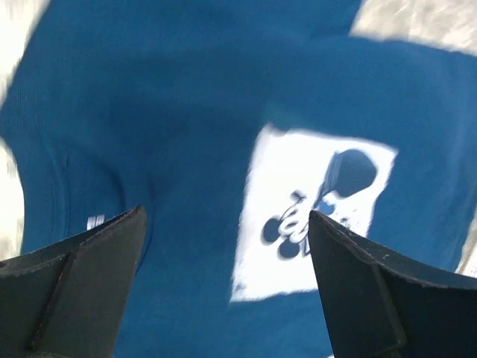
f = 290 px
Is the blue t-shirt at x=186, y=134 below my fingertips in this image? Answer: no
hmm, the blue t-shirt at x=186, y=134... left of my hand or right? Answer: left
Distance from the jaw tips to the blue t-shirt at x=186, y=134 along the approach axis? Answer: about 9.0 centimetres
